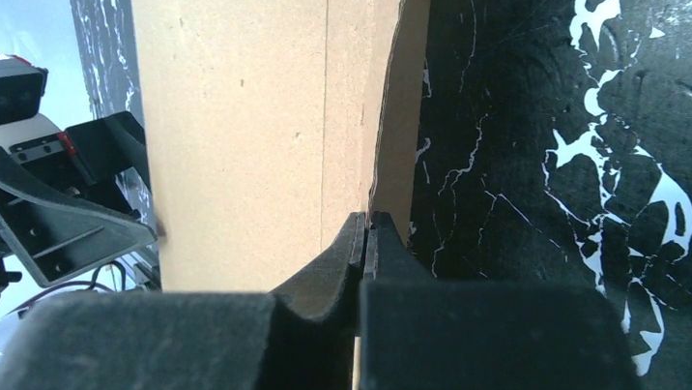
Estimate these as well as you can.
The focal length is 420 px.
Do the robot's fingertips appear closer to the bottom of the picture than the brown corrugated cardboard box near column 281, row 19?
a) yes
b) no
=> a)
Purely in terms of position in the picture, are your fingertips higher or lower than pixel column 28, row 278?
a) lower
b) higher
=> b)
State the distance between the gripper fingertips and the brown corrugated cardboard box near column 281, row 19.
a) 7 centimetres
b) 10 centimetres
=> b)
